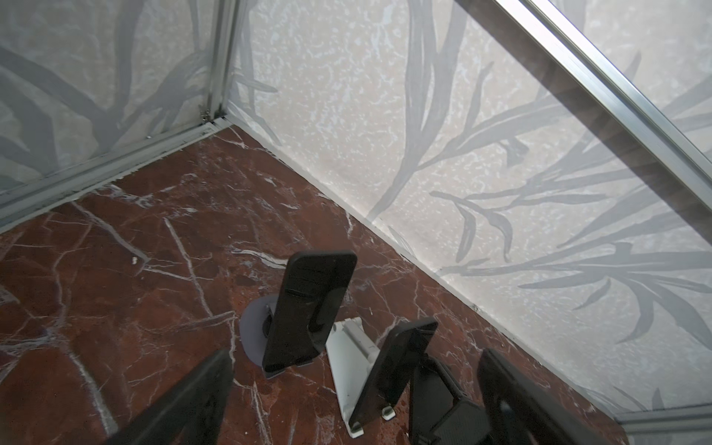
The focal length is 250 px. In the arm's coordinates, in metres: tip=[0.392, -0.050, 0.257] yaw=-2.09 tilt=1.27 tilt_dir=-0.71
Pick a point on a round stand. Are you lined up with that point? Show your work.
Round stand: at (253, 339)
Where the gripper would land if lowered vertically: (224, 432)
Error right in the image: about 0.007 m
Error up in the image: about 0.083 m
Image right, in the arm's axes = (cos(yaw), sin(yaw)) = (cos(-2.09), sin(-2.09)) = (-0.496, -0.868)
Image up, in the arm's axes = (-sin(yaw), cos(yaw)) = (0.868, -0.496)
Move = error right * image right + error up * image up = 0.007 * (-0.496, -0.868) + 0.083 * (0.868, -0.496) = (0.069, -0.047) m
Goal = tip + move = (0.392, -0.050) + (0.069, -0.047) = (0.461, -0.097) m
Length of the move = sqrt(0.069^2 + (-0.047)^2) = 0.083 m
Lined up (within 0.02 m)? 0.083 >= 0.02, so no
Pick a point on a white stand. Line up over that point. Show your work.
White stand: at (352, 351)
Where the gripper would land if lowered vertically: (224, 432)
Error right in the image: about 0.130 m
Error up in the image: about 0.081 m
Image right, in the arm's axes = (cos(yaw), sin(yaw)) = (cos(-2.09), sin(-2.09)) = (-0.496, -0.868)
Image up, in the arm's axes = (-sin(yaw), cos(yaw)) = (0.868, -0.496)
Move = error right * image right + error up * image up = 0.130 * (-0.496, -0.868) + 0.081 * (0.868, -0.496) = (0.006, -0.153) m
Goal = tip + move = (0.392, -0.050) + (0.006, -0.153) = (0.398, -0.203) m
Length of the move = sqrt(0.006^2 + (-0.153)^2) = 0.153 m
Already lined up (within 0.02 m)? 0.153 >= 0.02, so no
